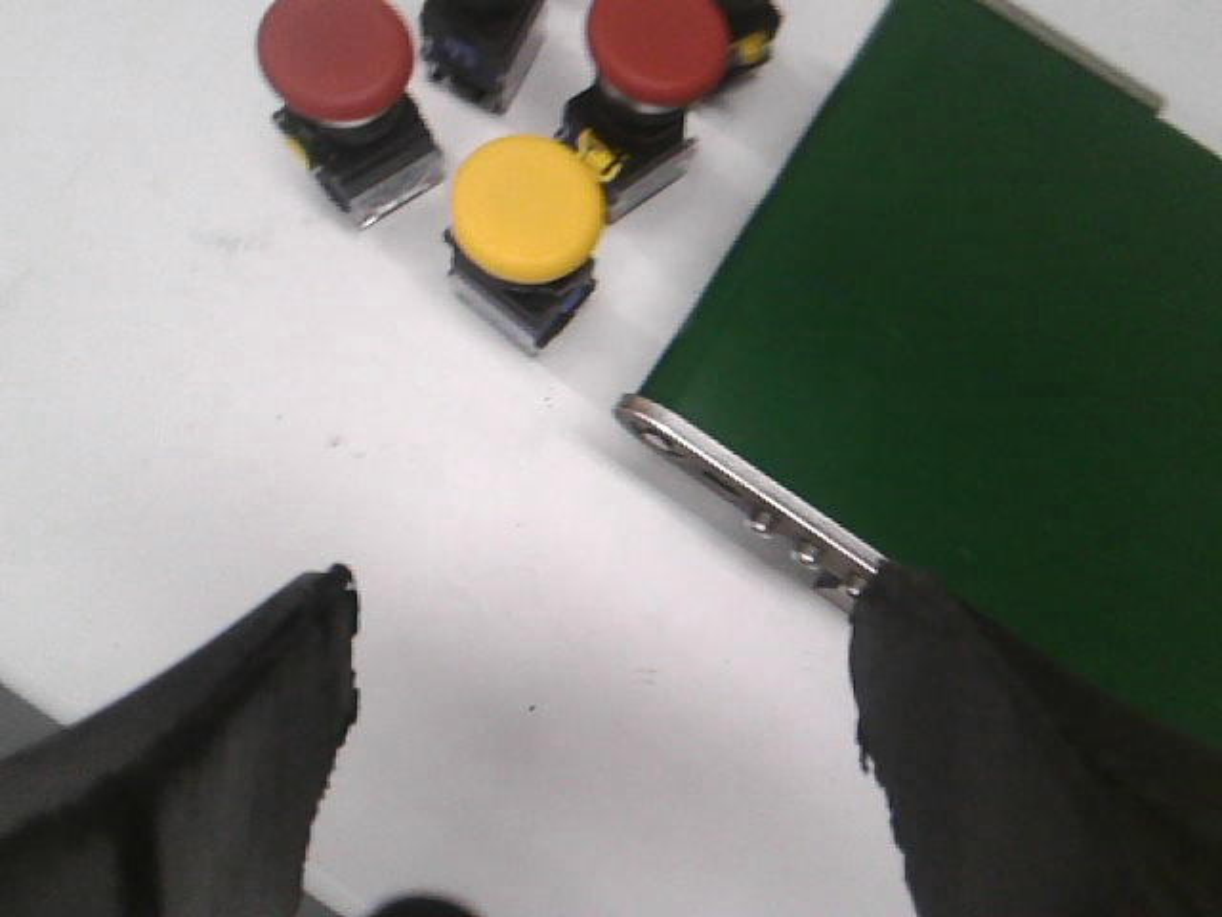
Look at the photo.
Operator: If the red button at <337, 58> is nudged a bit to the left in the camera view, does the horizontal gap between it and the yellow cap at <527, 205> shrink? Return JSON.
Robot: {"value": "no"}
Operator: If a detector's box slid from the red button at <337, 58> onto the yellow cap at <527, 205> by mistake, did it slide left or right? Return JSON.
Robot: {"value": "right"}
